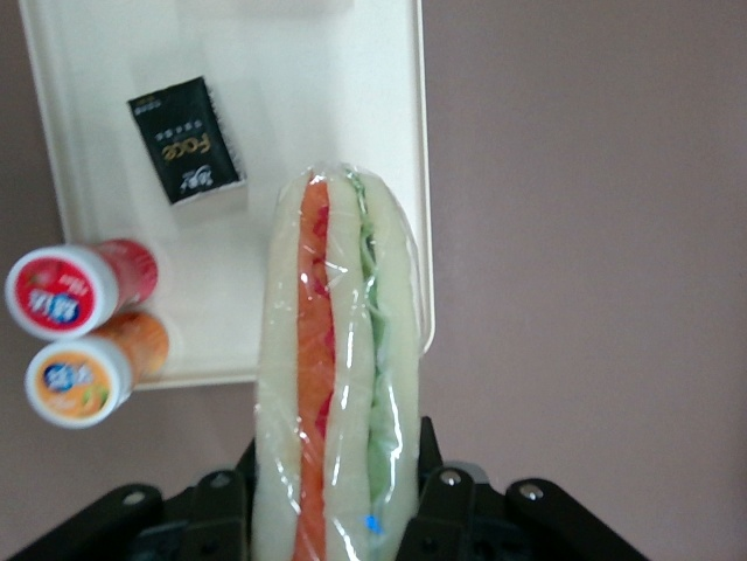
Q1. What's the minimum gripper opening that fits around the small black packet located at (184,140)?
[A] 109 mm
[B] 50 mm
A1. [B]

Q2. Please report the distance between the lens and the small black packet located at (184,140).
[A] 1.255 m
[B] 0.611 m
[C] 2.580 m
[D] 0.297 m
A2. [D]

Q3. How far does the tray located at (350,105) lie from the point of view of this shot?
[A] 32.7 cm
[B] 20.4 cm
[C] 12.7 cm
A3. [A]

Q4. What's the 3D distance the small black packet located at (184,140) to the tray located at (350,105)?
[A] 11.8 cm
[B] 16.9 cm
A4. [A]

